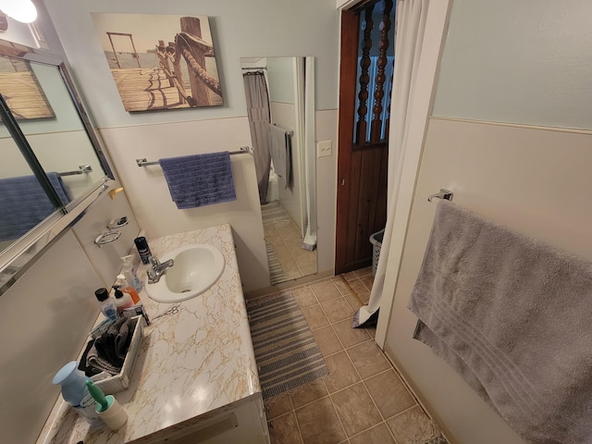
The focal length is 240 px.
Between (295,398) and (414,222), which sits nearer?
(414,222)

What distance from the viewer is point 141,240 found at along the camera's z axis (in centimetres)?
120

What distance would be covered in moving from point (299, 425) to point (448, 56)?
172 centimetres

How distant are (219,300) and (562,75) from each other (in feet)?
3.95

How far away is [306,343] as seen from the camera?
5.37 ft

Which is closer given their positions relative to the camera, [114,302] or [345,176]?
[114,302]

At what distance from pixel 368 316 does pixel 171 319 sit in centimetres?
128

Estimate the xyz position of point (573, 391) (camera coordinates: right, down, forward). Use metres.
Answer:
(0.64, 0.39, 0.55)

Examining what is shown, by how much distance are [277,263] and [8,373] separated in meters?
1.81

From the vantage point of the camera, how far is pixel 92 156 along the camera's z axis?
3.73 feet

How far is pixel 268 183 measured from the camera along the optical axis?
2967 mm

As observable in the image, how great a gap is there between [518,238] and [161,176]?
1.58 meters

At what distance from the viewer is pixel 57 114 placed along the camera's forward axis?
95 cm

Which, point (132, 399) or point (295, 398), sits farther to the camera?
point (295, 398)

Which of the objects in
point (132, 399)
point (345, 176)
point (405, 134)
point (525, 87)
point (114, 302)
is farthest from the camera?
point (345, 176)

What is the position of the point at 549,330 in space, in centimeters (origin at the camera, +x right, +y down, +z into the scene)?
(61, 26, 57)

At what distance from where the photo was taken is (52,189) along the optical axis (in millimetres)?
806

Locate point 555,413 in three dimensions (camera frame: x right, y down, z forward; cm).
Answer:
(65, 48, 59)

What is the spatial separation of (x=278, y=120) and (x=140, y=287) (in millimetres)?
1924

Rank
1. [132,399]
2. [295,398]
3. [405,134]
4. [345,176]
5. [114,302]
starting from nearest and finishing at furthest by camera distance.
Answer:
[132,399] → [114,302] → [405,134] → [295,398] → [345,176]

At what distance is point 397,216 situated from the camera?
114cm

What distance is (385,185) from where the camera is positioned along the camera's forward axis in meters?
1.93

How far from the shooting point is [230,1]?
3.67ft
